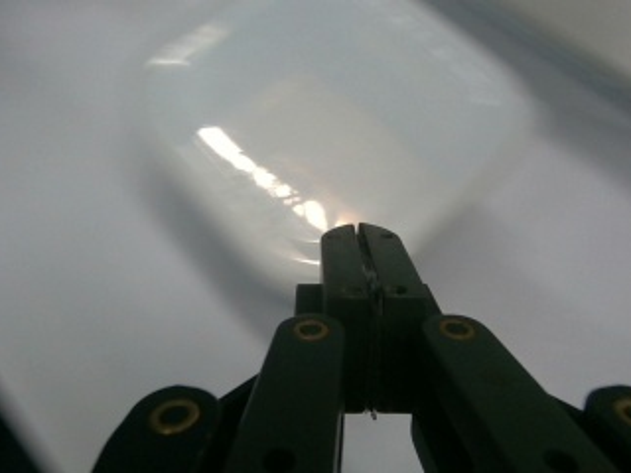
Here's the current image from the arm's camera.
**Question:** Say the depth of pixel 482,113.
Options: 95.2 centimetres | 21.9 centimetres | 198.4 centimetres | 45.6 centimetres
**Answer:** 21.9 centimetres

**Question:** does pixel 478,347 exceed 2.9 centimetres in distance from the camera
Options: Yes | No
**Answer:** Yes

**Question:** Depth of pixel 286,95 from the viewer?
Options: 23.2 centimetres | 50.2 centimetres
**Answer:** 23.2 centimetres

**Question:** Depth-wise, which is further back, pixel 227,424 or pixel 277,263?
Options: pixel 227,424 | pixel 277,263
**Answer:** pixel 277,263

